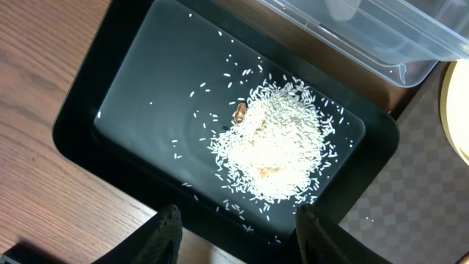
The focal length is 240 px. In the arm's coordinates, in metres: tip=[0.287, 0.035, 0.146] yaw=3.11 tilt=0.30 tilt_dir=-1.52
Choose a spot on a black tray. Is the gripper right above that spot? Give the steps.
Black tray: at (147, 105)
Where the gripper would land: (239, 142)
Offset right in the image ≈ -0.095 m
Offset up in the image ≈ 0.036 m
Image right, in the arm's axes = (cos(yaw), sin(yaw)) = (cos(3.11), sin(3.11)) = (-1.000, 0.032)
Image up, in the arm's axes = (-sin(yaw), cos(yaw)) = (-0.032, -1.000)
Move = offset right × image right + offset up × image up = -0.095 × (-1.000, 0.032) + 0.036 × (-0.032, -1.000) = (0.094, -0.039) m
Goal = tip + move = (0.287, 0.035) + (0.094, -0.039) = (0.381, -0.004) m
Distance to move = √(0.094² + (-0.039)²) = 0.102 m
Lined up (within 0.02 m)? 0.102 ≥ 0.02, so no
